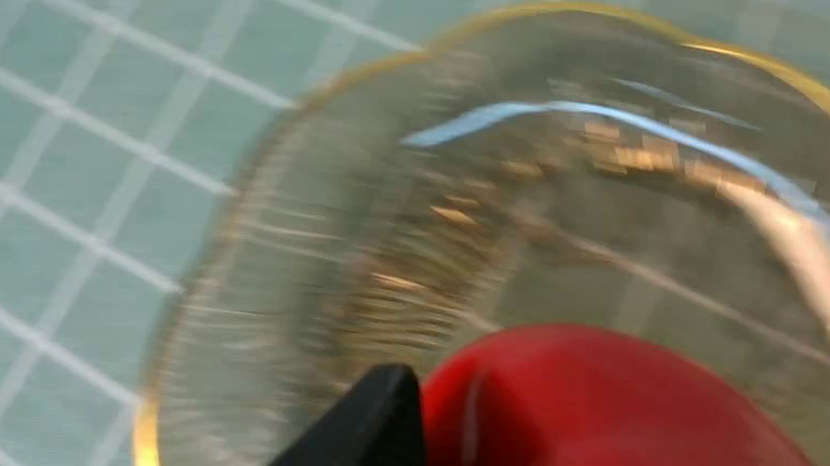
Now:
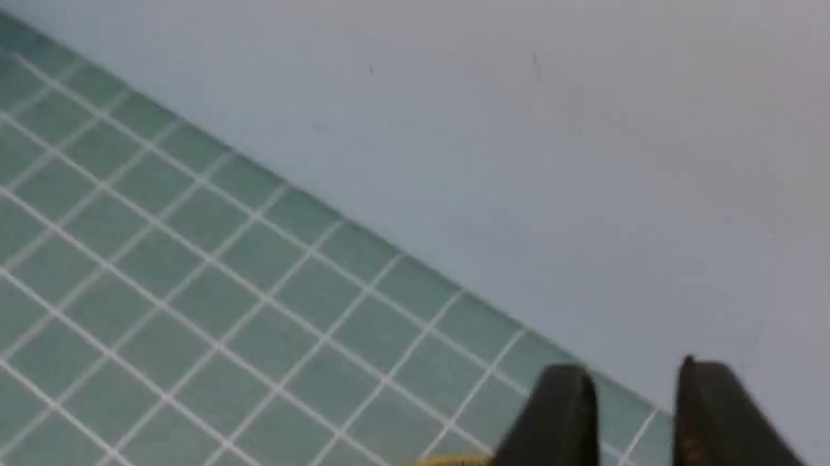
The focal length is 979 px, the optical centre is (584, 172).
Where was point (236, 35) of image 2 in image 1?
out of view
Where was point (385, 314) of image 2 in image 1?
out of view
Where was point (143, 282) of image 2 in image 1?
out of view
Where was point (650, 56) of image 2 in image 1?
out of view
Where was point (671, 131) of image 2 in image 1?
out of view
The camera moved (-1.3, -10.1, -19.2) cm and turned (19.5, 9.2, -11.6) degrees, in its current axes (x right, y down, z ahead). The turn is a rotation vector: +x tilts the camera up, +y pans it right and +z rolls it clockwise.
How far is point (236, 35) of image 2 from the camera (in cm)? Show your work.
Same point in image 1: out of view, so can't triangulate
Depth ≈ 54.2 cm
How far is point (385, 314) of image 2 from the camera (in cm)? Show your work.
Same point in image 1: out of view, so can't triangulate
Depth ≈ 60.9 cm
